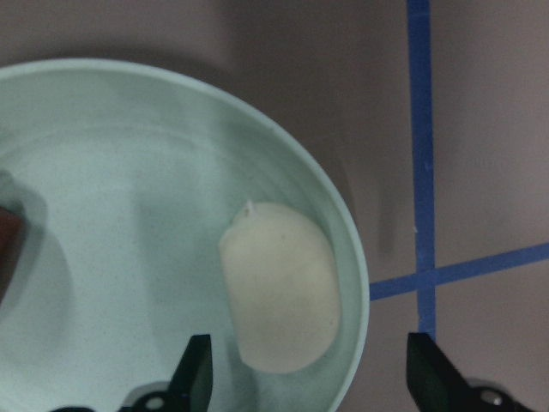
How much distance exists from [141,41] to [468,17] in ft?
0.433

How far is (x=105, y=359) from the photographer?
177 millimetres

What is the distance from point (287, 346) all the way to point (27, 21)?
0.149 meters

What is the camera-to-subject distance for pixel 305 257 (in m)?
0.151

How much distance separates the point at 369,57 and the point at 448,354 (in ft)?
0.530

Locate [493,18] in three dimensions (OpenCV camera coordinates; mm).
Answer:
(91, -79, 166)

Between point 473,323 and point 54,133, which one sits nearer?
point 54,133

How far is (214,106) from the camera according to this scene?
0.446 feet

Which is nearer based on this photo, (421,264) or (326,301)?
(326,301)

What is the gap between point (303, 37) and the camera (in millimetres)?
155

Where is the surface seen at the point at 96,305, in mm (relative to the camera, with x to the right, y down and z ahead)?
(-77, 43, 169)

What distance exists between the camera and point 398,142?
0.572 ft

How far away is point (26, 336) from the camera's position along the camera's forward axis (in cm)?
16.7

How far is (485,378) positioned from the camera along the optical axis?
0.226 meters

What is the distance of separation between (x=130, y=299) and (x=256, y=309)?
60mm

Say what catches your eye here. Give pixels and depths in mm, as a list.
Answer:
- white bun [279,296]: 146 mm

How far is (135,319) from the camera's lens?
17.4 cm

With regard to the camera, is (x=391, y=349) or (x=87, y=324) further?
(x=391, y=349)
